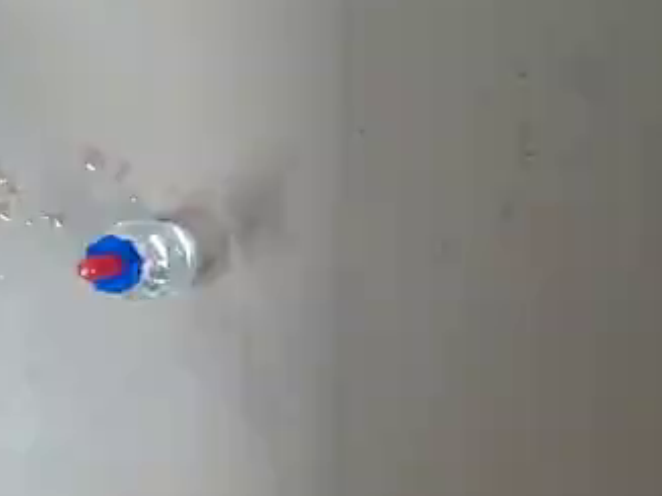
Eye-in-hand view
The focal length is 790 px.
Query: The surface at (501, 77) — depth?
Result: 565 mm
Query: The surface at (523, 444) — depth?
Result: 569 mm
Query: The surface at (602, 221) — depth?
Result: 559 mm
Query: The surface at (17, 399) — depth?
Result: 616 mm
